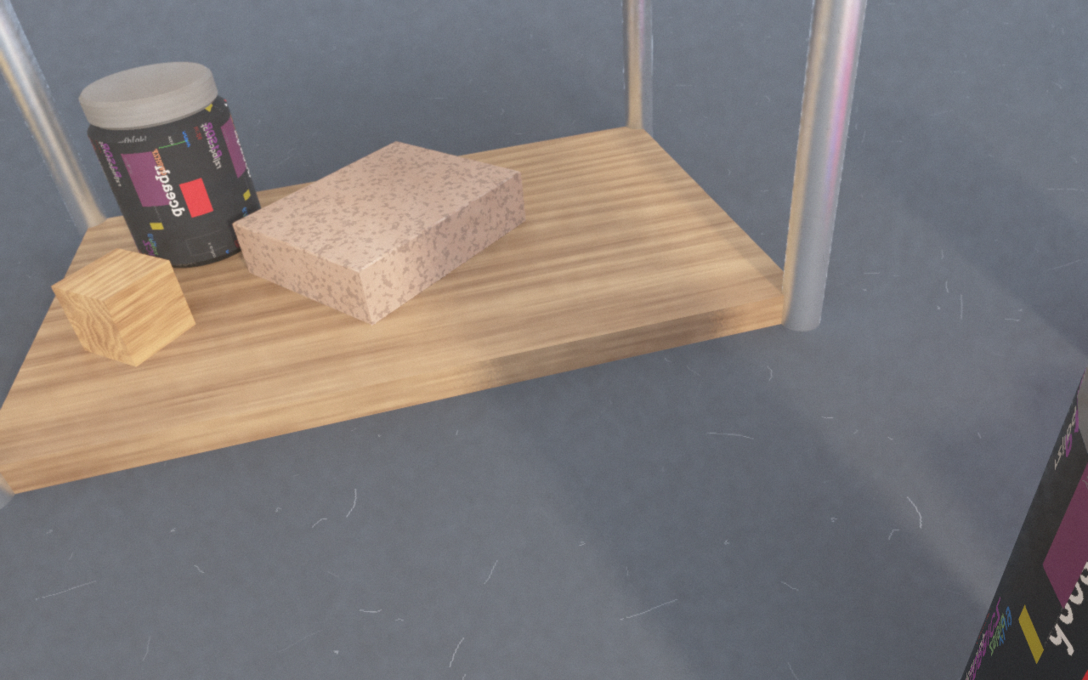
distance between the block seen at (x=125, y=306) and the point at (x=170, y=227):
3.3 inches
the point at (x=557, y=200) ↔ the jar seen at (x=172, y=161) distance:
8.7 inches
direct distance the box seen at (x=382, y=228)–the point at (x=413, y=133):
10.5 inches
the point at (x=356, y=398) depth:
14.5 inches
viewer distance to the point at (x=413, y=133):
26.0 inches
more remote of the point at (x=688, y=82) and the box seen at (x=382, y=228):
The point at (x=688, y=82)
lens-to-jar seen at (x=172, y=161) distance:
16.9 inches
